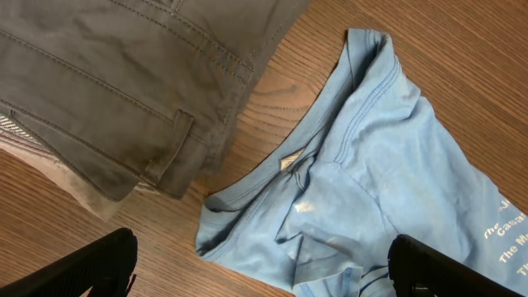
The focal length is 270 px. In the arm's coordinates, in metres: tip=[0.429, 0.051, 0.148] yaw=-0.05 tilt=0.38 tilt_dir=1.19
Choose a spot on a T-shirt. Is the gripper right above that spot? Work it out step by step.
T-shirt: pixel (367, 178)
Where the gripper would land: (242, 168)
Error right in the image ≈ 0.116 m
Error up in the image ≈ -0.008 m
Image right, in the arm's axes = (cos(yaw), sin(yaw)) = (cos(-0.05), sin(-0.05)) = (0.999, -0.050)
Image up, in the arm's axes = (-sin(yaw), cos(yaw)) = (0.050, 0.999)
Move = error right * image right + error up * image up = 0.116 * (0.999, -0.050) + (-0.008) * (0.050, 0.999) = (0.115, -0.014) m
Target = tip + move = (0.429, 0.051) + (0.115, -0.014) = (0.544, 0.037) m
Length of the move = sqrt(0.115^2 + (-0.014)^2) = 0.116 m
Lined up (within 0.02 m)? 0.116 >= 0.02, so no
